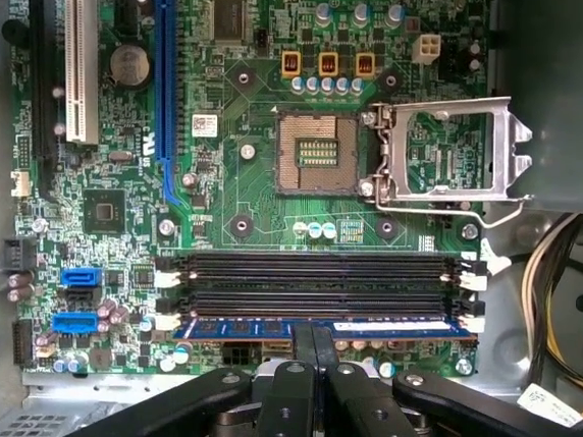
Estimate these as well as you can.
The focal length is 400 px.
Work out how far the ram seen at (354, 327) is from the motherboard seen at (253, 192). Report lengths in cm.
8.3
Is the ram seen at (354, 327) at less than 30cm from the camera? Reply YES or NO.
YES
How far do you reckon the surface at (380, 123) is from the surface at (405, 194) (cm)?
3.7
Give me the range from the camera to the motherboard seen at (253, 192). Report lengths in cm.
20.8
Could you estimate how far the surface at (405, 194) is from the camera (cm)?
20.0
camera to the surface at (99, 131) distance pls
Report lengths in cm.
20.4
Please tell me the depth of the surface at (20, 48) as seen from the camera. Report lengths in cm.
20.0
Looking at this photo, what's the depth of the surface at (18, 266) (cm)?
20.0
